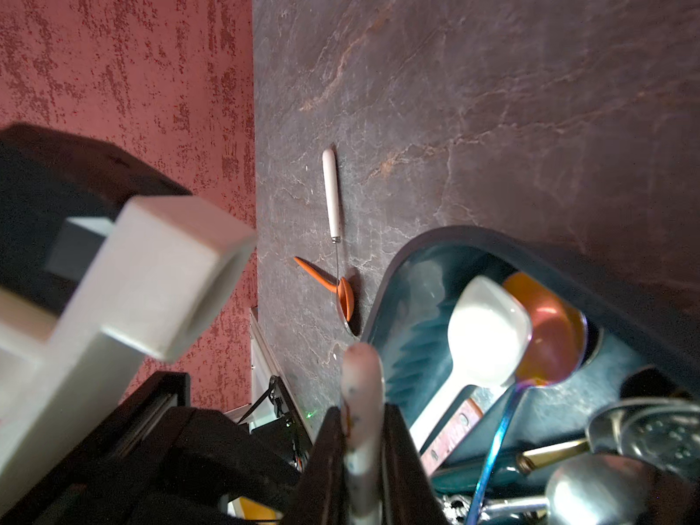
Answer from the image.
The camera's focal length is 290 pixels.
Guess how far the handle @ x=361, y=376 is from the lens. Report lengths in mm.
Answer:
84 mm
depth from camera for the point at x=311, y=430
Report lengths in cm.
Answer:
44.5 cm
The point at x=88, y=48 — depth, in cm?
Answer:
43.8 cm
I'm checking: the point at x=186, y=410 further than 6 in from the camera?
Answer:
No
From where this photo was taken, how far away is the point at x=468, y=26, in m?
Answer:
0.156 m
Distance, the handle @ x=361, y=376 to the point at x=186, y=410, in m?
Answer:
0.071 m
